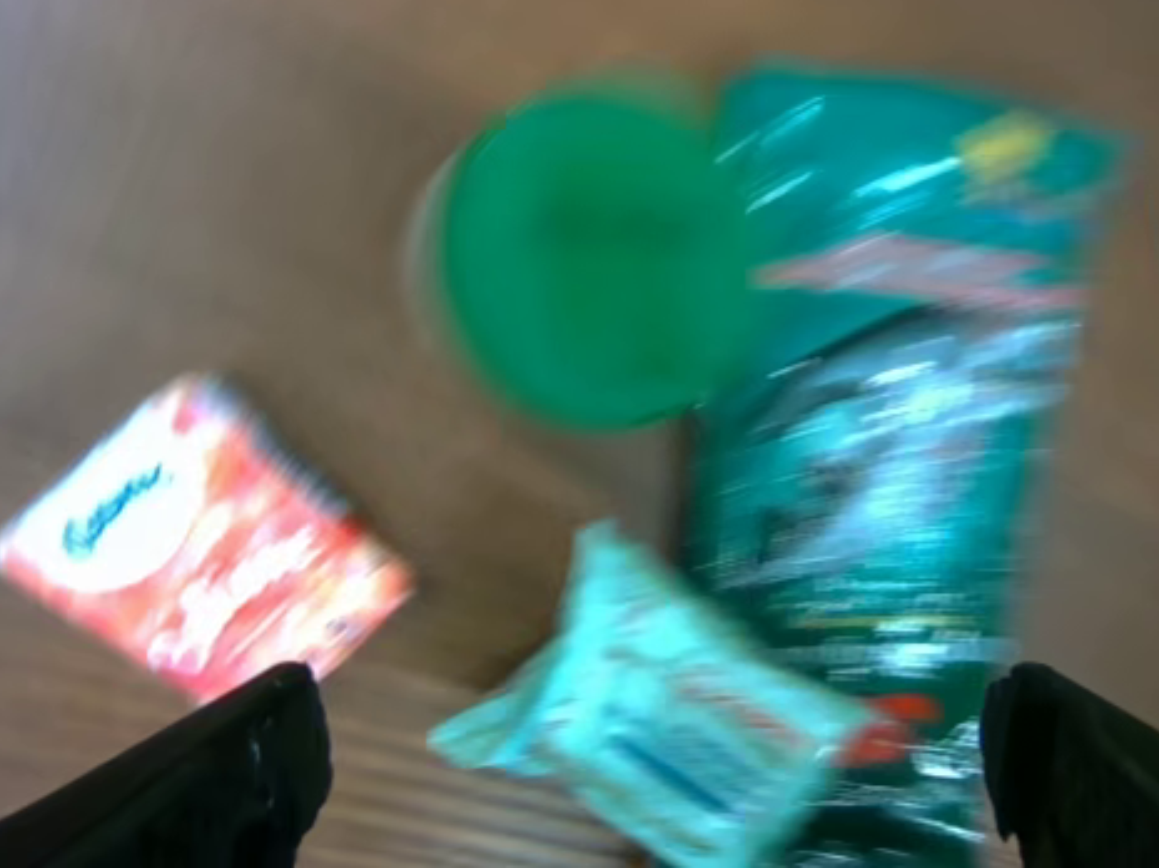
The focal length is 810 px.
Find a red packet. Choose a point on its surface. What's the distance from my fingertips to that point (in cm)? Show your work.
Where the fingertips would meet: pixel (659, 707), depth ≈ 9.5 cm
Red packet: pixel (193, 544), depth ≈ 18.4 cm
Forward = object depth − fingertip depth = 18.4 − 9.5 = 8.9 cm
Right of the fingertips ≈ -10.8 cm
Down from the fingertips ≈ -0.5 cm
Total distance = √(forward² + right² + down²) = √(8.9² + (-10.8)² + (-0.5)²) = 14.0 cm
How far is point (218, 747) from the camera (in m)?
0.07
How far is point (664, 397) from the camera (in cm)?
16.2
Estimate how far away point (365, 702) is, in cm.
23.2
